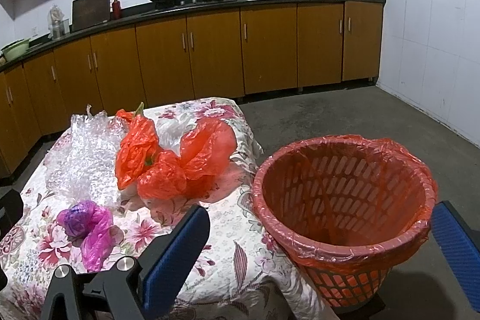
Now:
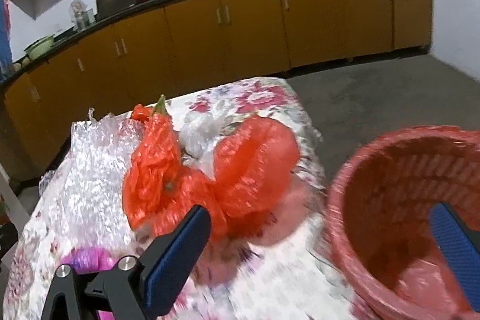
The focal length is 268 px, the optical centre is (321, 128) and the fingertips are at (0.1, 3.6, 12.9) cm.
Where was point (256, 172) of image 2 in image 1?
[207, 149]
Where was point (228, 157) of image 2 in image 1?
[190, 140]
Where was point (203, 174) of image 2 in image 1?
[173, 152]
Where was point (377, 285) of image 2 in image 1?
[281, 225]
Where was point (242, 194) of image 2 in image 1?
[197, 163]
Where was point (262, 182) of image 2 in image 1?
[210, 155]
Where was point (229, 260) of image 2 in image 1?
[186, 211]
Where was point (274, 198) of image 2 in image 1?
[218, 172]
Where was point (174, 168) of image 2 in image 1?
[154, 147]
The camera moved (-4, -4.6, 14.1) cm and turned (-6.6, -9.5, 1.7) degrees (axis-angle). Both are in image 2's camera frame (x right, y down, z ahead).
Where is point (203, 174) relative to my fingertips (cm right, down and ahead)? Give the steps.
In image 1: (173, 152)
Lens distortion: large, but it has little effect on this depth
Without the rotation = (173, 152) rotated by (6.6, 9.5, -1.7) degrees = (227, 124)
Parallax in y = 124 - 174 = -50 px
Pixels from centre = 124 - 128 = -4 px
Depth = (focal length * move down - pixels from centre * move ahead) / parallax = (268 * (-4.6) - (-4) * 14.1) / (-50) = (-1232.8 - (-56.4)) / (-50) = -1176.4 / (-50) = 23.5 cm
Right of the camera: about -11.2 cm
Down from the camera: about 4.4 cm
From the fingertips = (right, down, depth) - fingertips = (-11.2, 4.4, 23.5) - (0.1, 3.6, 12.9) = (-11.3, 0.8, 10.6) cm
Between the fingers? no
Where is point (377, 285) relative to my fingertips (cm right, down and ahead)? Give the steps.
In image 1: (281, 225)
Lens distortion: too large to triangulate
Depth by eye: about 18.8 cm
Right of the camera: about 4.6 cm
Down from the camera: about 12.8 cm
From the fingertips = (right, down, depth) - fingertips = (4.6, 12.8, 18.8) - (0.1, 3.6, 12.9) = (4.5, 9.2, 5.9) cm
Between the fingers? no
